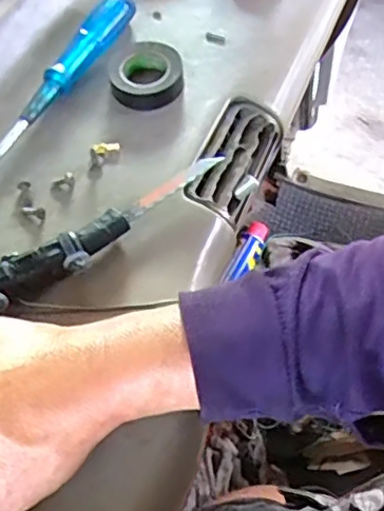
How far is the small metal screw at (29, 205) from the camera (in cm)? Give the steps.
Edges: (18, 182), (41, 225)
Physical size ≈ 3.2 cm
Apparent size = sqrt((41 - 18)^2 + (225 - 182)^2) = 49 px
Focal length ≈ 620 px
Depth = focal length * physical size / apparent size = 620 * 3.2 / 49 = 40.5 cm
